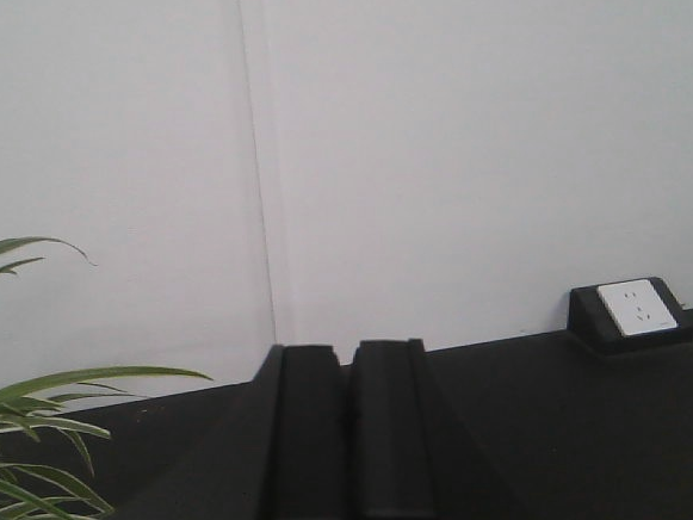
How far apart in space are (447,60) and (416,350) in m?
0.687

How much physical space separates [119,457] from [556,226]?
0.654m

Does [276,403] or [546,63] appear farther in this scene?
[546,63]

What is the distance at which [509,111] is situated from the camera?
779 mm

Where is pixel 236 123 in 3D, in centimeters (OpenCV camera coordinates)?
(-13.3, -16.6, 70.5)

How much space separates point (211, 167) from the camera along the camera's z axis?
0.717m

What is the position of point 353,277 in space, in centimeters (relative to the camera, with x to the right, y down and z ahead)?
(1.0, 2.4, 81.3)

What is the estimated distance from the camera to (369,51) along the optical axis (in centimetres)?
71.1

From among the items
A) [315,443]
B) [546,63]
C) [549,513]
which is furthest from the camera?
[546,63]

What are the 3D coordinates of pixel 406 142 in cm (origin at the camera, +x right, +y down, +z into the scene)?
(7.8, -15.4, 76.2)

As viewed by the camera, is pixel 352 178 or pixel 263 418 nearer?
pixel 263 418

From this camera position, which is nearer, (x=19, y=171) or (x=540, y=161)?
(x=19, y=171)

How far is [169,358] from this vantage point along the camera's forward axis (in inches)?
31.30

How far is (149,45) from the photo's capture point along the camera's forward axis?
655 mm

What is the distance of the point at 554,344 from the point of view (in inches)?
34.77

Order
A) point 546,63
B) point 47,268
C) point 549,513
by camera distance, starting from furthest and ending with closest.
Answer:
point 546,63 > point 47,268 > point 549,513

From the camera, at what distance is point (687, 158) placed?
0.866m

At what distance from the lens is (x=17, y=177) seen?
672 millimetres

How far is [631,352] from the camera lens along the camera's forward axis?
845 millimetres

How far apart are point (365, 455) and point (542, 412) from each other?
0.707 meters

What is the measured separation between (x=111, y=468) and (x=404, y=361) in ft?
2.202

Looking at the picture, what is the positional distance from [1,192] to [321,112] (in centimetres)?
38.3

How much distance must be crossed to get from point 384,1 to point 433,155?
0.202 m
